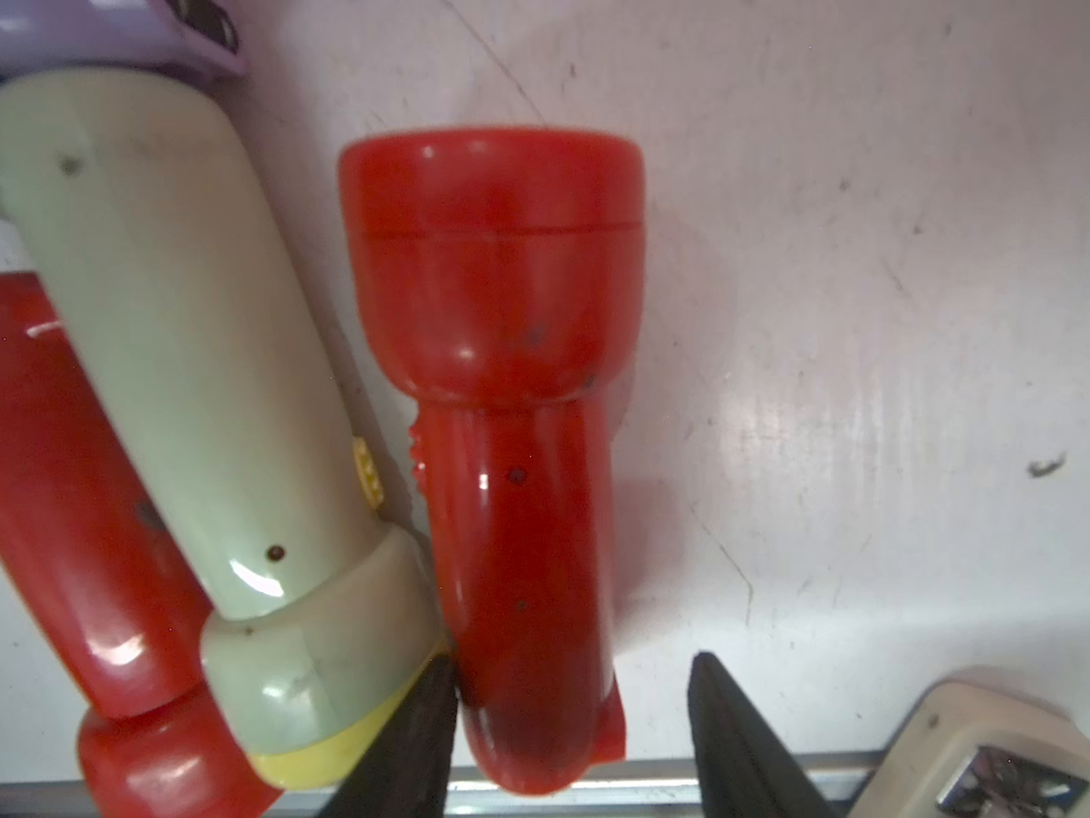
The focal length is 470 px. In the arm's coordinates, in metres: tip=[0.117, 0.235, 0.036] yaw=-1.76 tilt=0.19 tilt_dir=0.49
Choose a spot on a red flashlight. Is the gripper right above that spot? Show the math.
Red flashlight: at (39, 468)
Going straight down, the gripper lands at: (579, 679)
Gap right in the picture ≈ -0.107 m
Gap up in the picture ≈ 0.040 m
Picture right, in the arm's axes = (cos(yaw), sin(yaw)) = (cos(-1.76), sin(-1.76)) = (-0.188, -0.982)
Picture up, in the arm's axes = (-sin(yaw), cos(yaw)) = (0.982, -0.188)
Move = gap right · picture right + gap up · picture up = -0.107 · (-0.188, -0.982) + 0.040 · (0.982, -0.188) = (0.059, 0.098) m
Goal = tip + move = (0.117, 0.235) + (0.059, 0.098) = (0.176, 0.333) m
Distance to move = √(0.059² + 0.098²) = 0.114 m
Lined up (within 0.02 m)? 0.114 ≥ 0.02, so no
